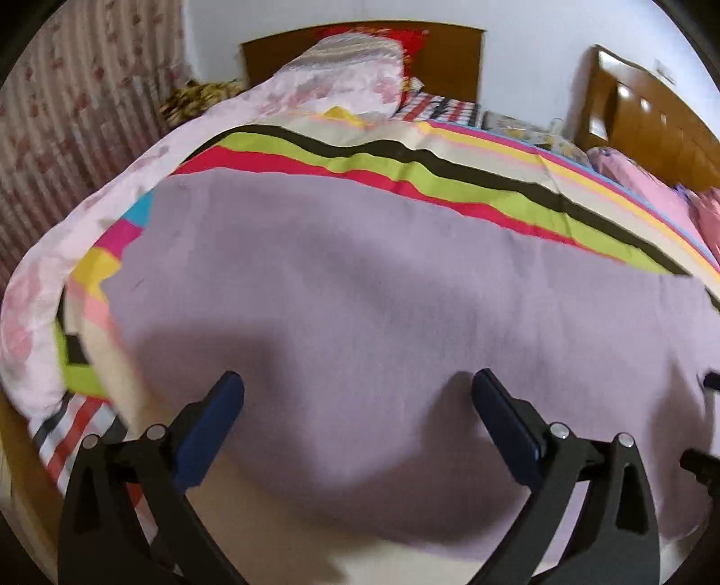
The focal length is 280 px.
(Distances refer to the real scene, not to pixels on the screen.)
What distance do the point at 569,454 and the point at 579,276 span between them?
15.4 cm

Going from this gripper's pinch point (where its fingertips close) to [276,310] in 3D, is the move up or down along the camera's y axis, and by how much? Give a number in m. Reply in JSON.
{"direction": "up", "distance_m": 0.027}

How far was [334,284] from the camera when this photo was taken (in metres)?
0.152

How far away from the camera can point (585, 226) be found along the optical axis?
20.6 centimetres

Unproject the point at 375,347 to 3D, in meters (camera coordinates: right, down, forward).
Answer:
(0.008, 0.025, 0.133)

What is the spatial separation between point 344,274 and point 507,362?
0.099 m

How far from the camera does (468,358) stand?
127 millimetres

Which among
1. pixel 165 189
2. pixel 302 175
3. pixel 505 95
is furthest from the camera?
pixel 505 95

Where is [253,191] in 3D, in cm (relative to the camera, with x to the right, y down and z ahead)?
(-8.3, -8.2, 19.7)

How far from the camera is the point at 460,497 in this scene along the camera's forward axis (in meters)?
0.088

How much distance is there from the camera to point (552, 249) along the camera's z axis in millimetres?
161

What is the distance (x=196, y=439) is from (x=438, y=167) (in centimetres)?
28.9

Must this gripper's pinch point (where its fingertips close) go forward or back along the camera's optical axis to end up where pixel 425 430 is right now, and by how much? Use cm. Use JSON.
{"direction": "back", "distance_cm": 2.3}

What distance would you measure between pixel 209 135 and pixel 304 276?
0.910 meters

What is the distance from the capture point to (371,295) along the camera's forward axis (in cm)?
14.8

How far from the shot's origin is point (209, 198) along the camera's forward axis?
0.663 feet

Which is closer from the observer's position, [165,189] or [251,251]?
[251,251]

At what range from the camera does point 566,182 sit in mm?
265

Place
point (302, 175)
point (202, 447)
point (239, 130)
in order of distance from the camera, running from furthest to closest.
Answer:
point (239, 130), point (302, 175), point (202, 447)

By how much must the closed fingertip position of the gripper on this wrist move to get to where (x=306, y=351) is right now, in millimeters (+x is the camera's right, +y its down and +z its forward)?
(-25, -8, 2)

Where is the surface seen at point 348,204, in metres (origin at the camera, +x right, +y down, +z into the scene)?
(-0.007, -0.060, 0.176)

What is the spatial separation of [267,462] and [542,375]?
139 mm

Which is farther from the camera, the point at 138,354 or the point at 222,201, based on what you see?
the point at 222,201

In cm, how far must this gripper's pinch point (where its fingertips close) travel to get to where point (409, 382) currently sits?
2.5

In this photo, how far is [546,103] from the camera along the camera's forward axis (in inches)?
36.77

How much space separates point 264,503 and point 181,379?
7.8 cm

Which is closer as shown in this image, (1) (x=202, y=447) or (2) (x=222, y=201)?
(1) (x=202, y=447)
